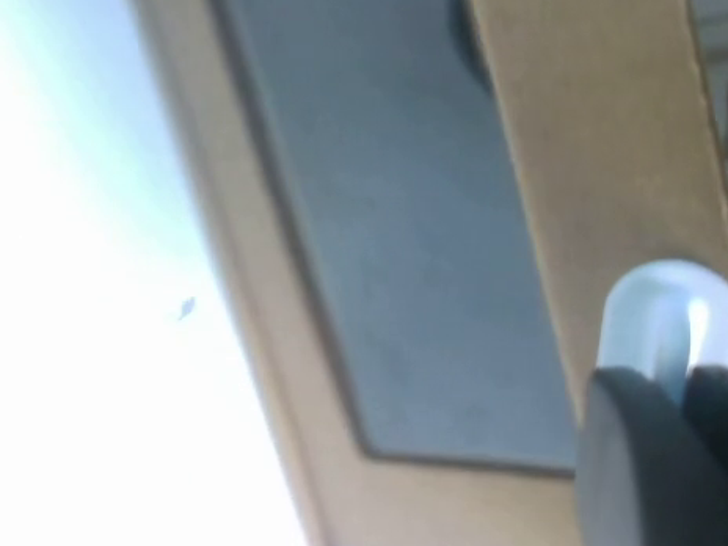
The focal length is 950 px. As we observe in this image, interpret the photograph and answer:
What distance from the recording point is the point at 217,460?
0.993ft

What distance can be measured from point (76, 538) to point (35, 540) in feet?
0.042

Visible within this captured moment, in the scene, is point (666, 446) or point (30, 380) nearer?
point (666, 446)

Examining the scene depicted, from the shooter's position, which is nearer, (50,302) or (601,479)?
(601,479)

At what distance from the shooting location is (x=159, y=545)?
11.14 inches

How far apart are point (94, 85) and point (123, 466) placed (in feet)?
0.372

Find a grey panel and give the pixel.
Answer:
(345, 182)

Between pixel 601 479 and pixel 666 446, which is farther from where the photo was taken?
pixel 601 479

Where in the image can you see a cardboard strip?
(581,104)

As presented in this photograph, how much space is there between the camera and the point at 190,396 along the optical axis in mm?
297

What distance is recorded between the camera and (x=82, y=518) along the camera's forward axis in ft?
0.864

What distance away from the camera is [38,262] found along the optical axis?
0.259 metres

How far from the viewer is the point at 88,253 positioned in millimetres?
272

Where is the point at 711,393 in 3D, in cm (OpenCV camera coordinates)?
(3.8, 1.3, 10.8)

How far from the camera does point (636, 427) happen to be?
96 millimetres

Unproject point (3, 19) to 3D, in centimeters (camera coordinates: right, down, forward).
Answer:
(-9.9, -7.0, 25.7)

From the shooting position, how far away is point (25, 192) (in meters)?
0.258
